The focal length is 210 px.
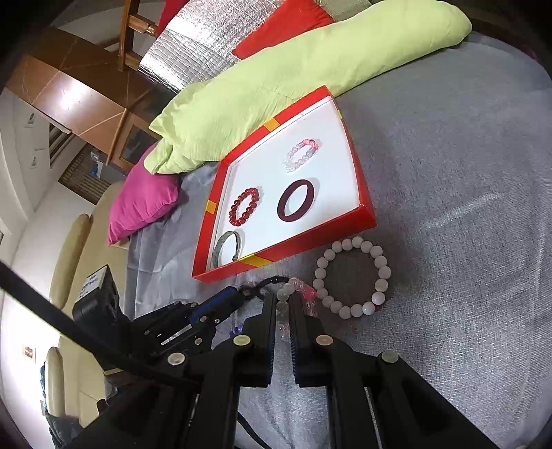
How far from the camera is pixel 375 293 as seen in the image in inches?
5.29

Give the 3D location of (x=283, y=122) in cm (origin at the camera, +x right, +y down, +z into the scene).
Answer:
(0.7, -21.8, 33.6)

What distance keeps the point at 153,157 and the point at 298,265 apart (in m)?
0.562

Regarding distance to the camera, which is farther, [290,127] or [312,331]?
[290,127]

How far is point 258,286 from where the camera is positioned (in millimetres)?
222

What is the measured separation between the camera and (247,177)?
1.147 ft

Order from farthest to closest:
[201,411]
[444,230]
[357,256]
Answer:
1. [357,256]
2. [444,230]
3. [201,411]

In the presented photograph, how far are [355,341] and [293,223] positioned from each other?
5.29 inches

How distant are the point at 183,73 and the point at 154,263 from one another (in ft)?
2.889

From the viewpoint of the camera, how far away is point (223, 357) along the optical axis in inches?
2.59

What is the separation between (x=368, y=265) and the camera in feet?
0.499

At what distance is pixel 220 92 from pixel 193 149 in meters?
0.148

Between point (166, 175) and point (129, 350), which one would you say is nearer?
point (129, 350)

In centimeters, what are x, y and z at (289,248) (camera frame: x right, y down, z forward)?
(0.9, 0.5, 19.8)

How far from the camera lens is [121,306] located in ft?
1.953

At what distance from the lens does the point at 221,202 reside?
1.262 ft

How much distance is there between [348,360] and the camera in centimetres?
6.4

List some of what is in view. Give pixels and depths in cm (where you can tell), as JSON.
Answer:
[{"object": "red tray", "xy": [286, 254], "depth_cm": 20.9}, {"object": "clear pink bead bracelet", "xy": [300, 290]}, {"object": "magenta pillow", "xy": [145, 197], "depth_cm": 57.8}, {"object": "white bead bracelet", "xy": [355, 276]}]
